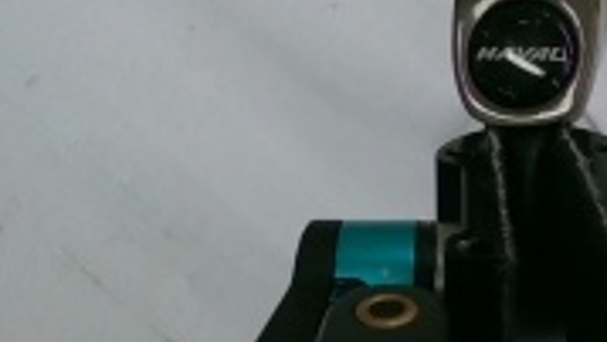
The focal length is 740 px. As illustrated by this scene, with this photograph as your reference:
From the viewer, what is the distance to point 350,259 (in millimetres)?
89

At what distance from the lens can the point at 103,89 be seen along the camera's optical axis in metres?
0.331

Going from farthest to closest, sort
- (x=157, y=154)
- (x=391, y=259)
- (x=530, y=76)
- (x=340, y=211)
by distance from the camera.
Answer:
(x=157, y=154) → (x=340, y=211) → (x=530, y=76) → (x=391, y=259)

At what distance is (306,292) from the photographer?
0.087 m

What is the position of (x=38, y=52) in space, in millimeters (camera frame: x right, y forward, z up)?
(-110, 342, 51)

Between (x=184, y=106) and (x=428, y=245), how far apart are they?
0.802ft

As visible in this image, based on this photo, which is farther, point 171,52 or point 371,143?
point 171,52

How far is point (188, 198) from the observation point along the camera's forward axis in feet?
1.020

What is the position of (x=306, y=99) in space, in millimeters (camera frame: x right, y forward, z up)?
(3, 313, 30)

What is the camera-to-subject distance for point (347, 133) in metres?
0.306

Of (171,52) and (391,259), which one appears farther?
(171,52)

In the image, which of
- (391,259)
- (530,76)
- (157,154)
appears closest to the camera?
(391,259)

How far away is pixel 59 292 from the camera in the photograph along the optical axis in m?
0.309

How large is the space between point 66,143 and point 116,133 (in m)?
0.021

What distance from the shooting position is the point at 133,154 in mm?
320

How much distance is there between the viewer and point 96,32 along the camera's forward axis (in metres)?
0.340

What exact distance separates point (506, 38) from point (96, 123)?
24.8cm

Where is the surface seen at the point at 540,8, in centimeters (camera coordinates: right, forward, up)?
(3.5, 10.3, 2.4)

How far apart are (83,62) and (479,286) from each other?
0.941 ft

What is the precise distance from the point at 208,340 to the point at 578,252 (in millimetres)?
224

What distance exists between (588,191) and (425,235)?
0.021 m

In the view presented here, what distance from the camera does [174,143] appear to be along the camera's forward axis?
1.045 ft

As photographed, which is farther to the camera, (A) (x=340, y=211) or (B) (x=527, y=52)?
(A) (x=340, y=211)
